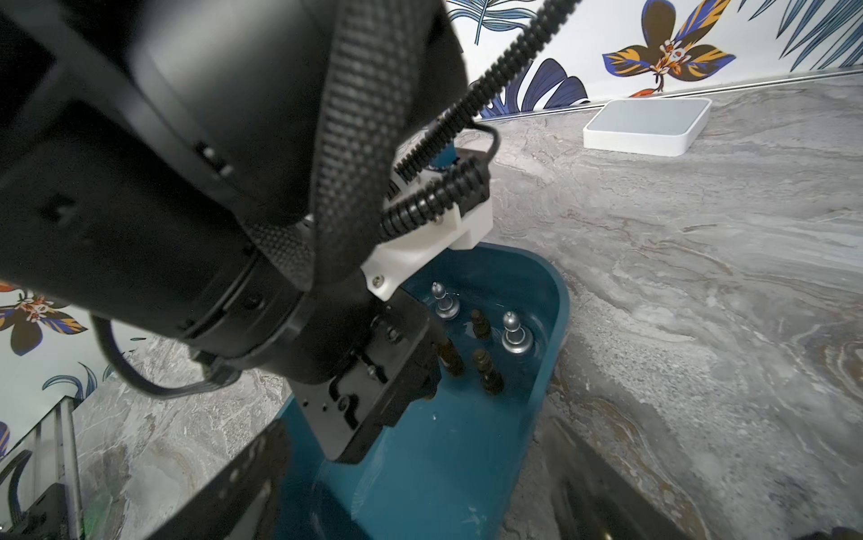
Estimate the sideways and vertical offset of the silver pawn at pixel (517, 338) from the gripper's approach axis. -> Right 78 millimeters and down 71 millimeters
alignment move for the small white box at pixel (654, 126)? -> Right 258 millimeters and up 66 millimeters
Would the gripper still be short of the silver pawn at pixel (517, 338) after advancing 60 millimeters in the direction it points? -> Yes
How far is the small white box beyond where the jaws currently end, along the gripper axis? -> 299 millimeters
